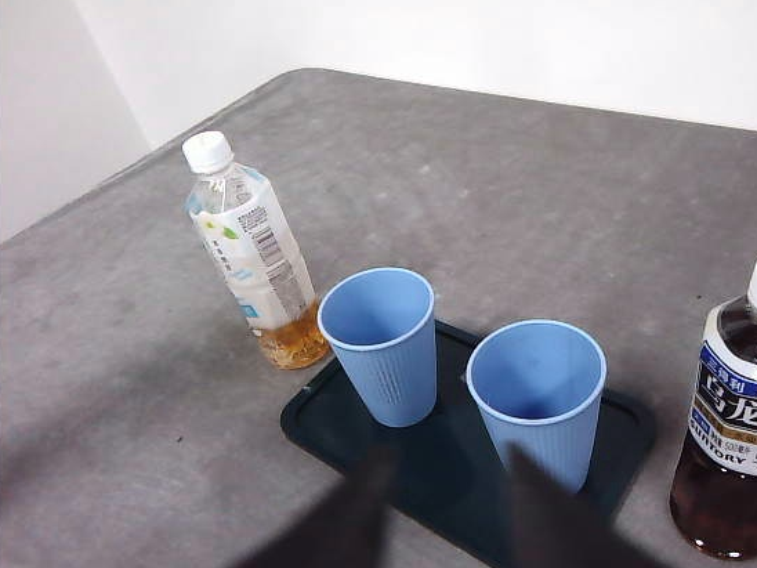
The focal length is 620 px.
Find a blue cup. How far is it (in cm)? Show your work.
Pixel: (376, 315)
Endpoints: (373, 268), (381, 422)
Apparent span = √((381 - 373)² + (422 - 268)²) = 154 px
Real span ≈ 11.8 cm
Depth = focal length × real span / apparent span = 620 × 11.8 / 154 = 47.5 cm
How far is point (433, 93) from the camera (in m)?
0.888
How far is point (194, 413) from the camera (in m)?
0.533
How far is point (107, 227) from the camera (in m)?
0.772
